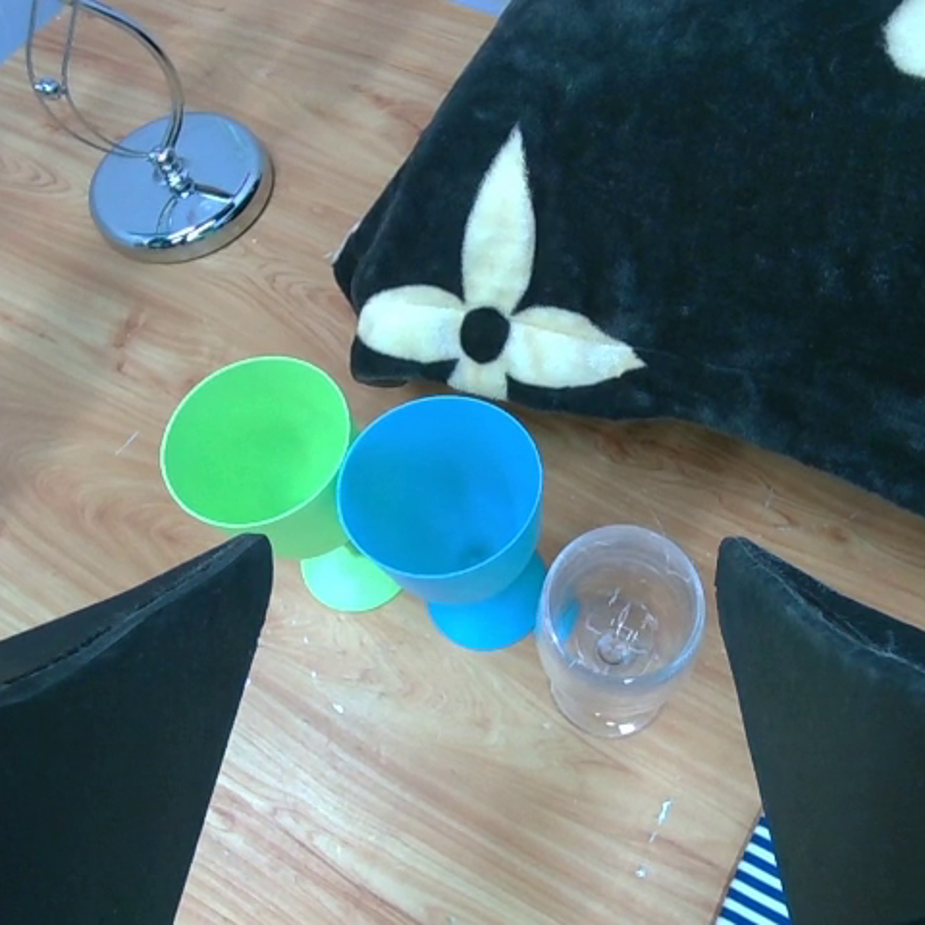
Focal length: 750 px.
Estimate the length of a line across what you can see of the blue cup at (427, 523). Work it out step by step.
Actual span ≈ 8.1 cm
Endpoints: (344, 525), (540, 521)
Apparent span = √((540 - 344)² + (525 - 521)²) = 196 px
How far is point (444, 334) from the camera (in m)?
0.390
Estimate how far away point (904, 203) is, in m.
0.289
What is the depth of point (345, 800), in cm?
41.6
